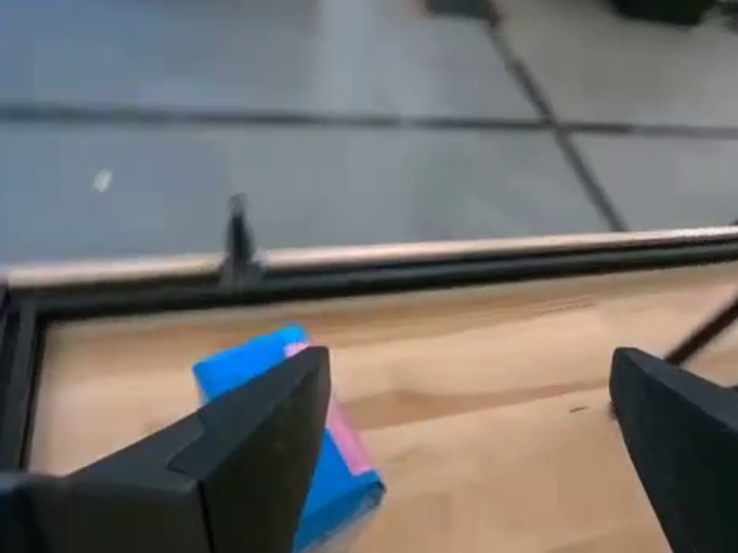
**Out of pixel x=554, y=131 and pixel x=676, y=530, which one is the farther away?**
pixel x=554, y=131

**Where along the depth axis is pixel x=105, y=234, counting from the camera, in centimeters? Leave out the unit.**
145

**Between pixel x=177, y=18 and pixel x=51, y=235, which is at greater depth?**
pixel x=177, y=18

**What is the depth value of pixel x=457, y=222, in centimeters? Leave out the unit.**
172

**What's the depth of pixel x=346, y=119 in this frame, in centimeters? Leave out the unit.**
194

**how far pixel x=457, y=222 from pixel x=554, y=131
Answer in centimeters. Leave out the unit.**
78

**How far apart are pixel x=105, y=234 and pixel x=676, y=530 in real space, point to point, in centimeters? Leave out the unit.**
156

